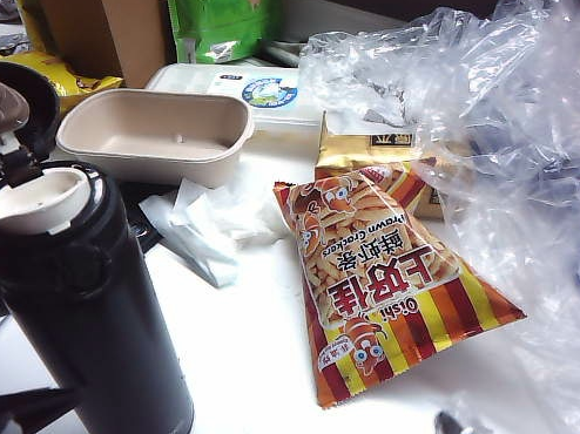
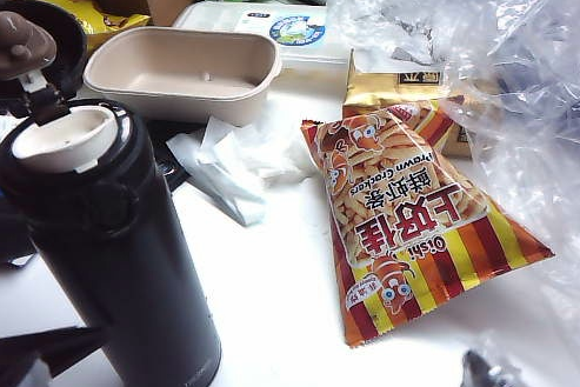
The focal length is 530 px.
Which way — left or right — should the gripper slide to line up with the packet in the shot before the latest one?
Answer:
right
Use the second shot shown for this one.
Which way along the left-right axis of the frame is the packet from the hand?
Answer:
right
